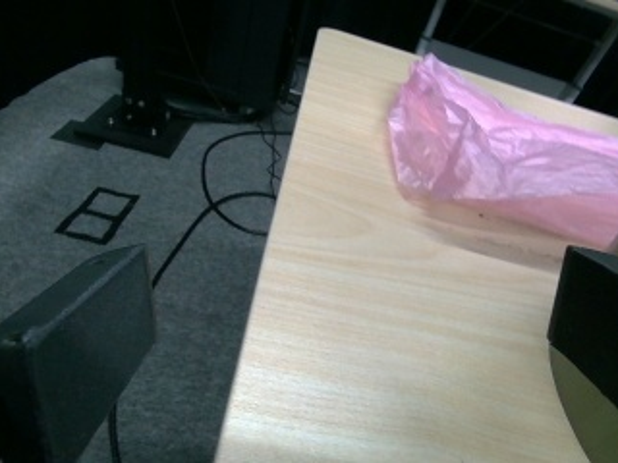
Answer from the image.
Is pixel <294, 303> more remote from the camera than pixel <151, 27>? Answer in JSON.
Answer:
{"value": false}
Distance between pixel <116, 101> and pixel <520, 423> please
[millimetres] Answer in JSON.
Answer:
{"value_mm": 1588}
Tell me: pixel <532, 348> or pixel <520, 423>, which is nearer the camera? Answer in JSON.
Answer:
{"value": "pixel <520, 423>"}
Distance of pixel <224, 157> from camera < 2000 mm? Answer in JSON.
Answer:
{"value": true}
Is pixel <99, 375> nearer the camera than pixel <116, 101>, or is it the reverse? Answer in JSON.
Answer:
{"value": "pixel <99, 375>"}
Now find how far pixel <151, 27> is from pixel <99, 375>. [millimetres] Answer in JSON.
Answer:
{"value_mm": 1328}
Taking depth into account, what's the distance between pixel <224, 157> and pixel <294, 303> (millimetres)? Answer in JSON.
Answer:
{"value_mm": 1308}
